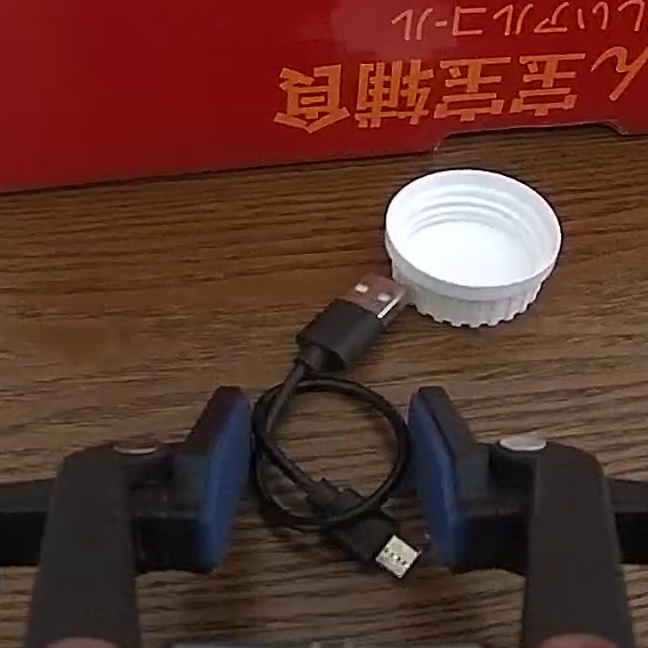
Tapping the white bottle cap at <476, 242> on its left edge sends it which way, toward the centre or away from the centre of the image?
Away from the centre.
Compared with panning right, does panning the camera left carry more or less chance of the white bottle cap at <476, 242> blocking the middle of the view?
Less.
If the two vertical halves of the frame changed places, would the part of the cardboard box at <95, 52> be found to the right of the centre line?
Yes.
